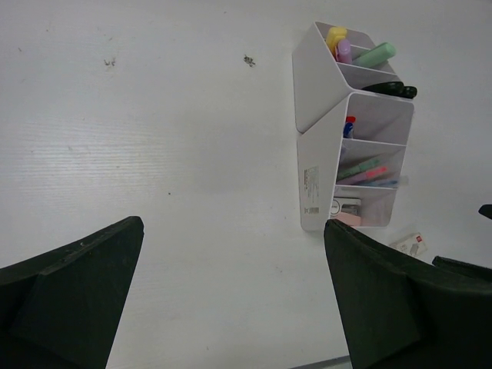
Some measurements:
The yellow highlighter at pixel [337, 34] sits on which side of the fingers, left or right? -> right
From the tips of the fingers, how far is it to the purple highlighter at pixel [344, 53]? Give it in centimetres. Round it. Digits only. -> 31
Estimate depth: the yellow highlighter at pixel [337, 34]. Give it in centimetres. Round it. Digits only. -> 37
